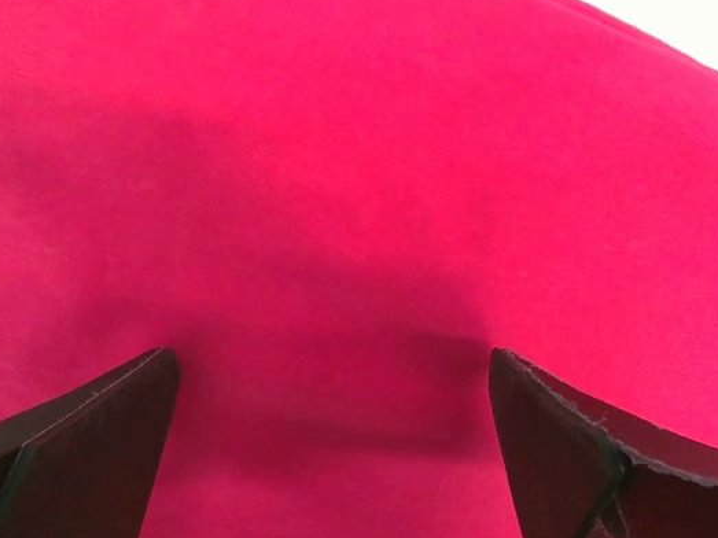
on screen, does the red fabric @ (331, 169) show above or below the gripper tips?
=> above
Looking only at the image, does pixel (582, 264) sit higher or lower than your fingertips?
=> higher
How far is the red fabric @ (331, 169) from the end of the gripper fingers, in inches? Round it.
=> 2 inches
